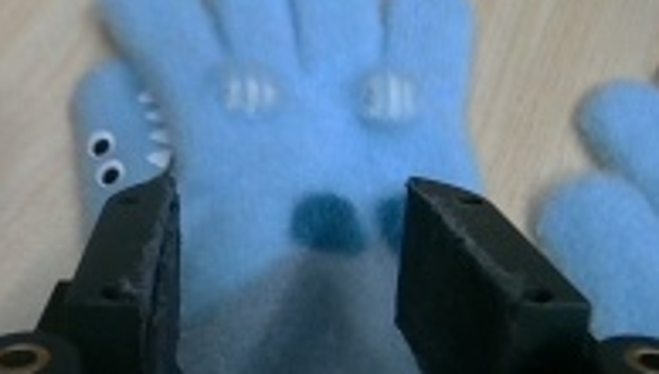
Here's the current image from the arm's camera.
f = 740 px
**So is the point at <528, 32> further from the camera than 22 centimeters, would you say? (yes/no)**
no

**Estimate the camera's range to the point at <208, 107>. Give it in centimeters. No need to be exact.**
14

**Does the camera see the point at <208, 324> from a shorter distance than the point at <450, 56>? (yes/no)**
yes

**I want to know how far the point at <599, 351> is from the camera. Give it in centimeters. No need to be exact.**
7

